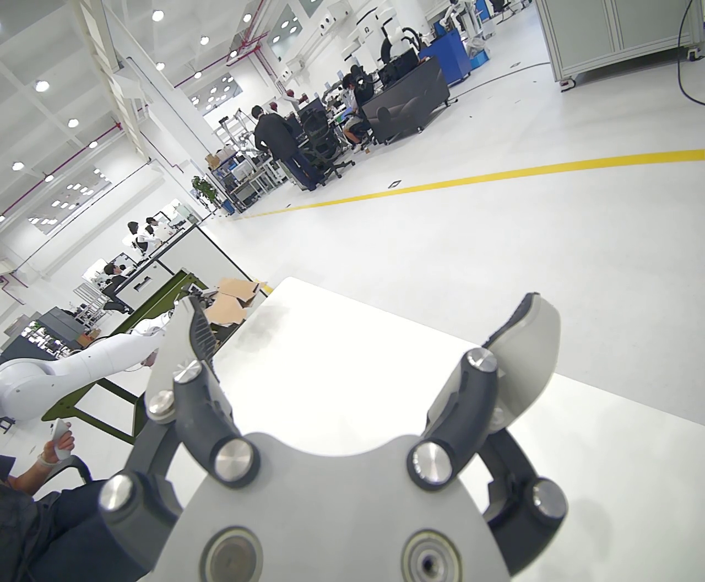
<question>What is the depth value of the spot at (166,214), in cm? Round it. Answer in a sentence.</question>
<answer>From where the picture was taken, the spot at (166,214) is about 570 cm away.</answer>
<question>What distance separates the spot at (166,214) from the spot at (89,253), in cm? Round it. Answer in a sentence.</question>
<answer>The distance from the spot at (166,214) to the spot at (89,253) is 180 cm.</answer>
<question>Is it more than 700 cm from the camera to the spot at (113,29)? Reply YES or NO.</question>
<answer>NO</answer>
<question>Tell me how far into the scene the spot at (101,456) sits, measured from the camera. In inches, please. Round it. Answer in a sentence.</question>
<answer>The z-distance from the camera to the spot at (101,456) is 78 in.</answer>
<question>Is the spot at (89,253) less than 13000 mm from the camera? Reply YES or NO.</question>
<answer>YES</answer>
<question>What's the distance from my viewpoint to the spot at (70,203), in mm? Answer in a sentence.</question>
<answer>The distance between the lens and the spot at (70,203) is 5410 mm.</answer>
